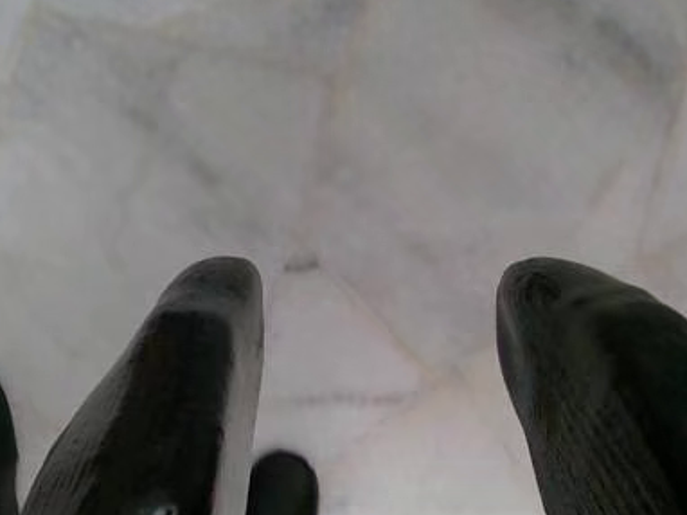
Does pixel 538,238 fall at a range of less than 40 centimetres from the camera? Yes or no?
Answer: No
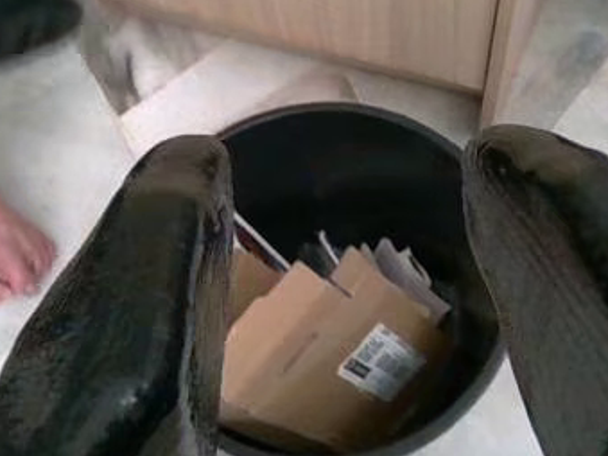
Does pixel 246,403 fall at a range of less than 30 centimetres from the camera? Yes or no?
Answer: No
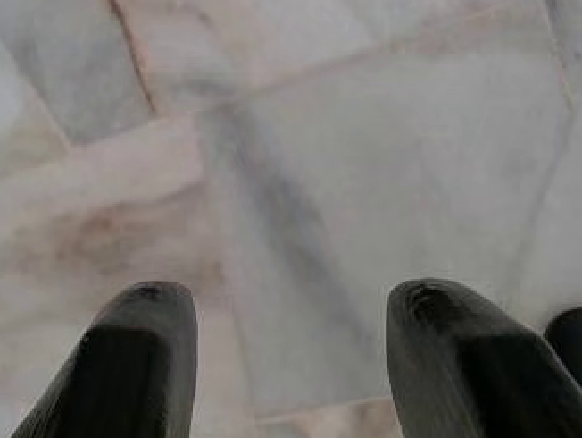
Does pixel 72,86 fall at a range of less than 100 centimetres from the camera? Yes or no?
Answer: Yes
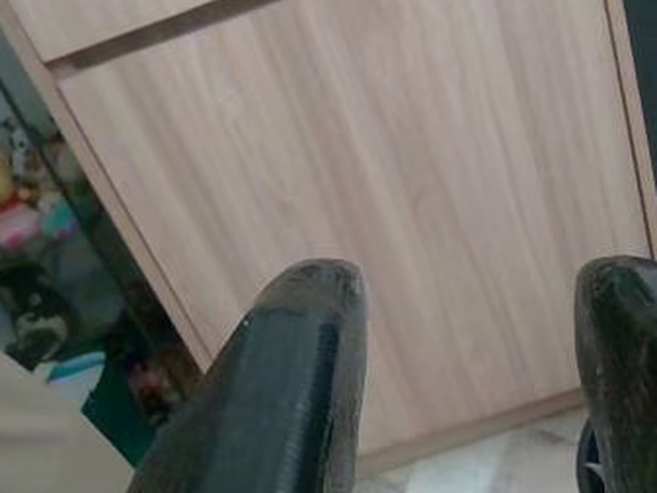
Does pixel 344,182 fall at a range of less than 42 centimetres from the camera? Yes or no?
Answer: No
